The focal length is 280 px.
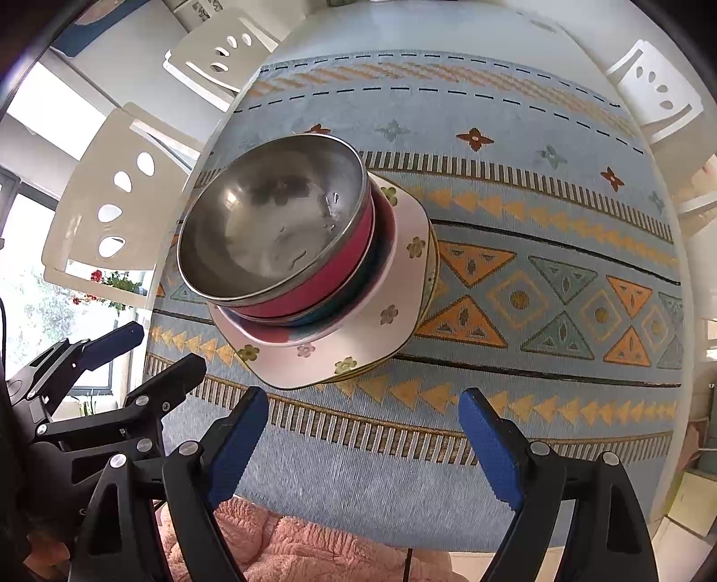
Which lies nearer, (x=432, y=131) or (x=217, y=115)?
(x=432, y=131)

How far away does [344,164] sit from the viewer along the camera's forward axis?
142 millimetres

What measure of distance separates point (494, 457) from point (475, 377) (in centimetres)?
14.6

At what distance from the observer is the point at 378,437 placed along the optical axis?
222 mm

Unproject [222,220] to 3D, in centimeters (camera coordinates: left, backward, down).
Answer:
(9.0, -15.7, -6.3)

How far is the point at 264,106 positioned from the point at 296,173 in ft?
1.050

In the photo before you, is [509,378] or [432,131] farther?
[432,131]

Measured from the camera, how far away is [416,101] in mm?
274

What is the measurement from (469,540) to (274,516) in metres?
0.196

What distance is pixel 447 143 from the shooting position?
25.5 cm

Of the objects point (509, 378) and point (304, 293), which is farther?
point (509, 378)

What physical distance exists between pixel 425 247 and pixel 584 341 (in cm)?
17.9

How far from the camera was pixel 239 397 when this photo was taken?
253mm

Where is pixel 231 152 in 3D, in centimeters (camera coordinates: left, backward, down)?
(18.8, -31.9, -23.8)

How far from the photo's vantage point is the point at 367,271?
5.84 inches

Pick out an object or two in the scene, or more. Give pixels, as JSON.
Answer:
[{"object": "pink fleecy garment", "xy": [287, 550]}]

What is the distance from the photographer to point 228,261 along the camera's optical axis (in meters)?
0.155

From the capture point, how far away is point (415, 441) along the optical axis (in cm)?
21.5
